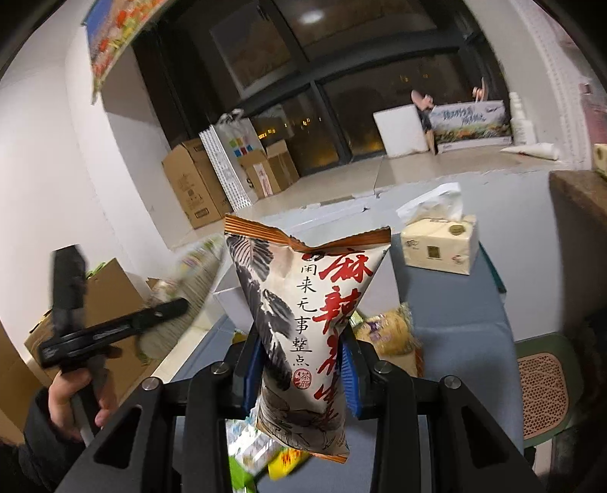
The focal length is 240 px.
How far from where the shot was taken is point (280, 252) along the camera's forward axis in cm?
10.3

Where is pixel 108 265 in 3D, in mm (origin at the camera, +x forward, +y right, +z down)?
(701, -779, 61)

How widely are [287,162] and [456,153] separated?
0.727m

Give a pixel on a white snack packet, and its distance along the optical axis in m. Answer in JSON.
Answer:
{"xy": [303, 323], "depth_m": 0.089}

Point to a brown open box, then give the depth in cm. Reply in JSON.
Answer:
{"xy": [105, 300], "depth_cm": 65.6}

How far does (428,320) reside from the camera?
294mm

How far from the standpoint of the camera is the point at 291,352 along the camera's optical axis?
0.291ft

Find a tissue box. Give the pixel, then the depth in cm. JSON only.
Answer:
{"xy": [441, 243], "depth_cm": 34.0}

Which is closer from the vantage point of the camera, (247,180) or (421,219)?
(421,219)

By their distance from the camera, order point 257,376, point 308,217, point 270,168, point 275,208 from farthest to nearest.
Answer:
point 270,168 → point 275,208 → point 308,217 → point 257,376

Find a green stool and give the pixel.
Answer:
[544, 384]

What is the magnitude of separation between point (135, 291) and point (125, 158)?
59.7cm

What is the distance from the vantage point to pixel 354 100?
0.876 meters

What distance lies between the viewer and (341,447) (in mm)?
110

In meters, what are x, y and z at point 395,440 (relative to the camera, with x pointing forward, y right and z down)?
(0.039, 0.023, 0.047)

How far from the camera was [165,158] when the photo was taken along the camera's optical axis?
0.909 meters

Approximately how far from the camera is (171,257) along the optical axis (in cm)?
97.0

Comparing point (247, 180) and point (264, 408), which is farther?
point (247, 180)

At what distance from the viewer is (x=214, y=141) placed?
87.0 centimetres

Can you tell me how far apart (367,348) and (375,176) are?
60.6 centimetres

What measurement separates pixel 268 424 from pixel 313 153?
44.40 inches
